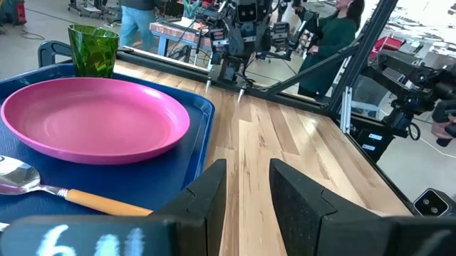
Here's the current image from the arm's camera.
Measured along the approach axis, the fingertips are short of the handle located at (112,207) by 4in.
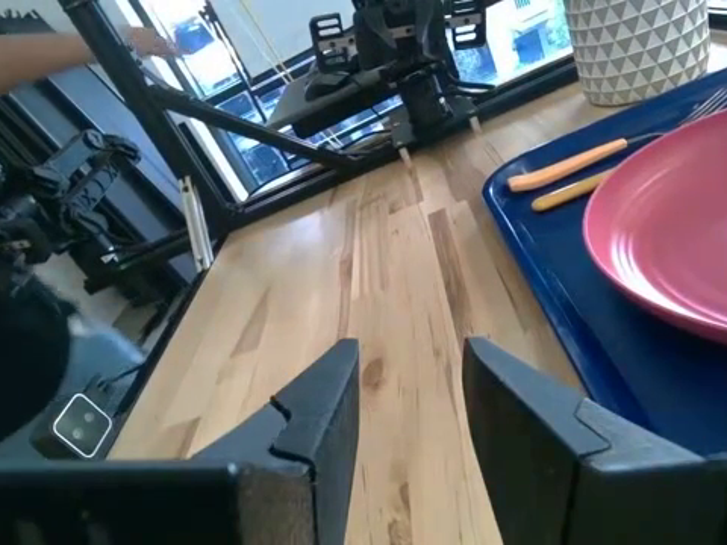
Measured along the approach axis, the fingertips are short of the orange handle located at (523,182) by 15in.
